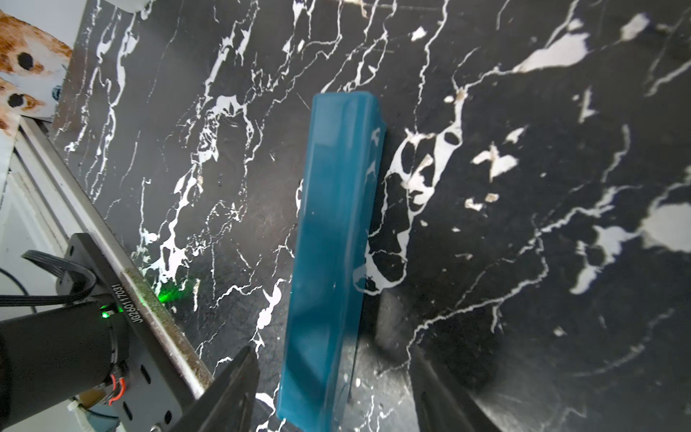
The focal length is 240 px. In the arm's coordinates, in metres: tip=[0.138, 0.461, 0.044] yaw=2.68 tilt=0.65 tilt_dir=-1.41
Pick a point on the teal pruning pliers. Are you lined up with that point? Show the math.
Teal pruning pliers: pixel (332, 242)
Going straight down, the gripper lands at: (338, 355)
Gap right in the picture: about -0.001 m
Gap up in the picture: about 0.042 m
Picture right, in the arm's axes = (cos(yaw), sin(yaw)) = (cos(2.68), sin(2.68)) = (-0.895, 0.445)
Picture up, in the arm's axes = (-sin(yaw), cos(yaw)) = (-0.445, -0.895)
Move = gap right * picture right + gap up * picture up = -0.001 * (-0.895, 0.445) + 0.042 * (-0.445, -0.895) = (-0.018, -0.038) m
New position = tip + move = (0.138, 0.461) + (-0.018, -0.038) = (0.120, 0.423) m
Length of the move = sqrt((-0.018)^2 + (-0.038)^2) = 0.042 m
Lined up (within 0.02 m)? 0.042 >= 0.02, so no
